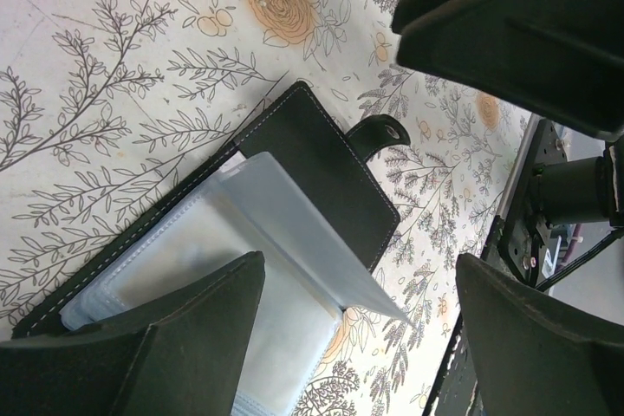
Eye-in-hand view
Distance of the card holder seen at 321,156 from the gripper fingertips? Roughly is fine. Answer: 0.08m
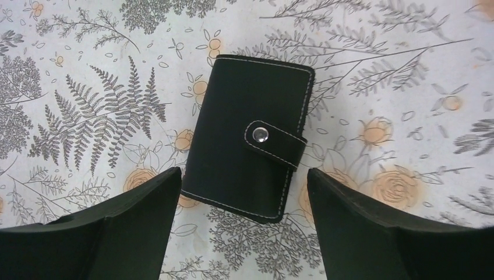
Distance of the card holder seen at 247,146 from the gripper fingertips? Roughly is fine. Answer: 0.02m
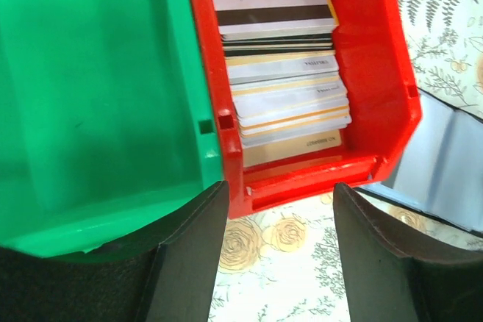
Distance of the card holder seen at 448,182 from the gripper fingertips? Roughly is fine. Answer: 0.19m
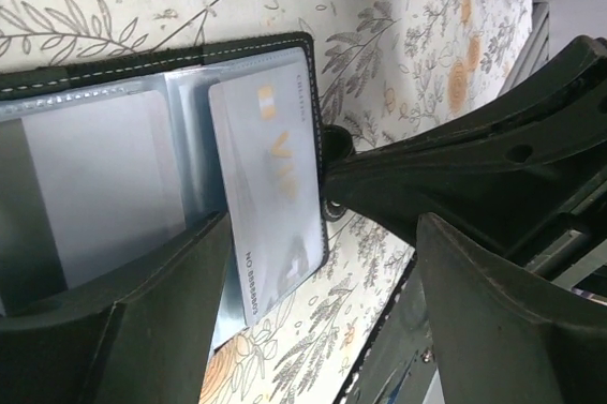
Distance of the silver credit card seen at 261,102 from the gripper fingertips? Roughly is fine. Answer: 0.04m
